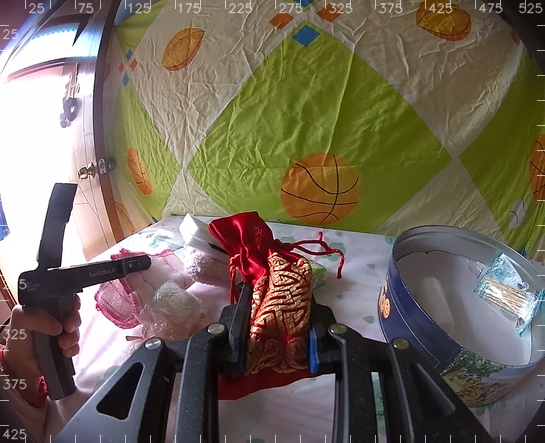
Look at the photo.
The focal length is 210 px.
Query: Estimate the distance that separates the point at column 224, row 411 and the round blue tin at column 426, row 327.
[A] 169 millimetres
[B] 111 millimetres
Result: A
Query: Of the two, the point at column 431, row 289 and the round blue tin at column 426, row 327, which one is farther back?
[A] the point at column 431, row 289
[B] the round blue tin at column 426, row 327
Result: A
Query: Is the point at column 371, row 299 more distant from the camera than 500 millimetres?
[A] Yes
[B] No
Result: B
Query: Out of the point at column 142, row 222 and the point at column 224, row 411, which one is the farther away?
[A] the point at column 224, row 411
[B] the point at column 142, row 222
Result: B
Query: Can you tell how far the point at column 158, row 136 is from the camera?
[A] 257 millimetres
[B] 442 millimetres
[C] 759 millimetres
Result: B
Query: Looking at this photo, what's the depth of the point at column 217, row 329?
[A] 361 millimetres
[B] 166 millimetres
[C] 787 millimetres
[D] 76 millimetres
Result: D
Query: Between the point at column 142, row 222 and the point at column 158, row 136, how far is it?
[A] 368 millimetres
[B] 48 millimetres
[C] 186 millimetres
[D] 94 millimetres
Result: A
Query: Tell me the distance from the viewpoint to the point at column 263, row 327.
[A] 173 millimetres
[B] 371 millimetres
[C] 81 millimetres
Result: C
